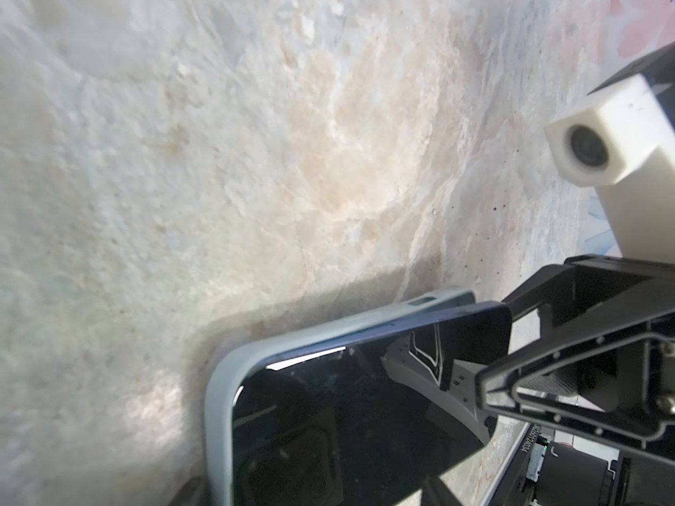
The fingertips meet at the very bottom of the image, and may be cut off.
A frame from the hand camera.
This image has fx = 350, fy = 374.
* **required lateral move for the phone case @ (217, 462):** Left
